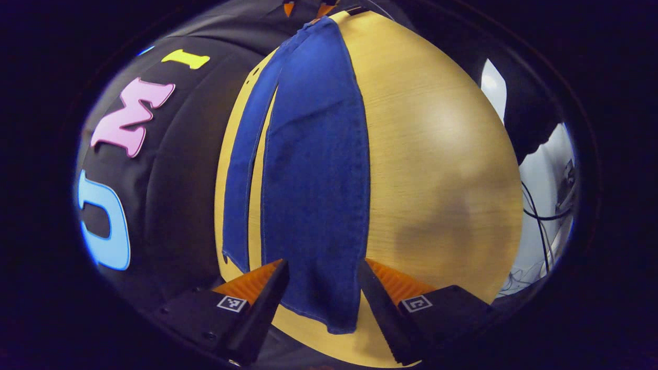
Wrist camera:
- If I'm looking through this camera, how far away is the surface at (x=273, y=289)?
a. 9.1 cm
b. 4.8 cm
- a.
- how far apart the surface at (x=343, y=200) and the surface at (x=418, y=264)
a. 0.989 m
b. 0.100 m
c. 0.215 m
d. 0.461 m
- b.
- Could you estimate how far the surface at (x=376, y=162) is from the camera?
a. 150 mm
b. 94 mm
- a.
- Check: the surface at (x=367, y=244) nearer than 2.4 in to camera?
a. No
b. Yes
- a.
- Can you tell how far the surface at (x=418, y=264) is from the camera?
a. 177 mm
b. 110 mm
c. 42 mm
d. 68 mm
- b.
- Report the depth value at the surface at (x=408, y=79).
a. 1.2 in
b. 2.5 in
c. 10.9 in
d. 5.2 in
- d.
